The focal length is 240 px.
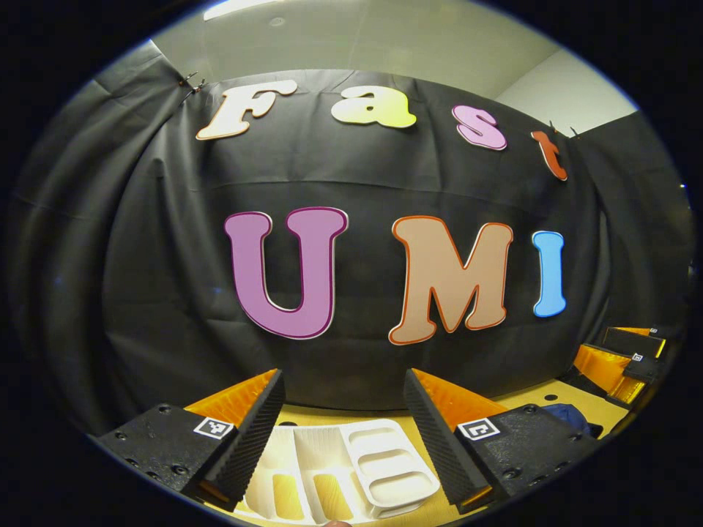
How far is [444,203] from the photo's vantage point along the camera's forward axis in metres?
0.473

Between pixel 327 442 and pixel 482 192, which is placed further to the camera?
pixel 482 192

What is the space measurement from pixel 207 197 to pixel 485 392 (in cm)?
99.6

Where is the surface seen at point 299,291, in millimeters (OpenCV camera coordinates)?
(-110, 67, 479)

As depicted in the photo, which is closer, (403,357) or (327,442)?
(327,442)

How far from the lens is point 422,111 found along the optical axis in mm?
491

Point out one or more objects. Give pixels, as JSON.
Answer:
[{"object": "schoolbag", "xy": [564, 414]}, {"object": "white bookshelf rack", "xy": [348, 471]}]

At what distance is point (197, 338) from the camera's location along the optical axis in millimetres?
494

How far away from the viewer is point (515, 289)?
1.698ft

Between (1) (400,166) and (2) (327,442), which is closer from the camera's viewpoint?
(2) (327,442)

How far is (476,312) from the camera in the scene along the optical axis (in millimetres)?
493

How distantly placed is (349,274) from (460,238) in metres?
0.259

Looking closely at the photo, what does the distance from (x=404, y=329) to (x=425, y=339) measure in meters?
0.065

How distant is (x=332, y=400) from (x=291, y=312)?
12.23 inches

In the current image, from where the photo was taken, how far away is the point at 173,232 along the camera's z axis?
0.462m

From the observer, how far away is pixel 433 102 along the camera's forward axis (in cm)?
49.4

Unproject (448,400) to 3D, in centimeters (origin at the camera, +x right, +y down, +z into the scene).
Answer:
(4.9, 7.8, 9.1)

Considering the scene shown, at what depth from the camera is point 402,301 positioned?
469 mm
